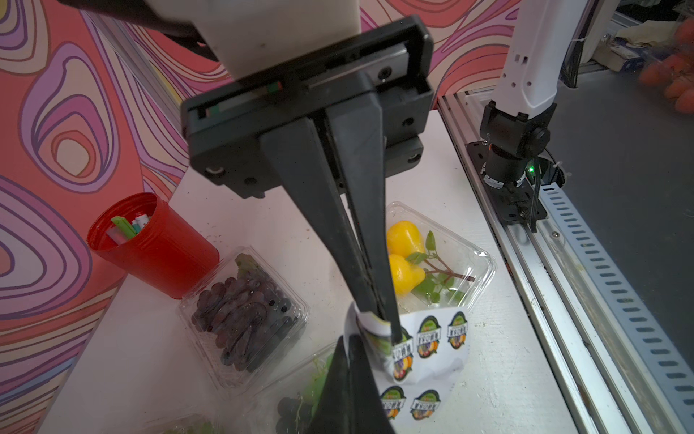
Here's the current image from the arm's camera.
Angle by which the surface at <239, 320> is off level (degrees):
7
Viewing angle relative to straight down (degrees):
39
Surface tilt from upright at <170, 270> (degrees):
0
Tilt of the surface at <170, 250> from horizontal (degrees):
88
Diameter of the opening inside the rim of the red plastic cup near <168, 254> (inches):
3.9
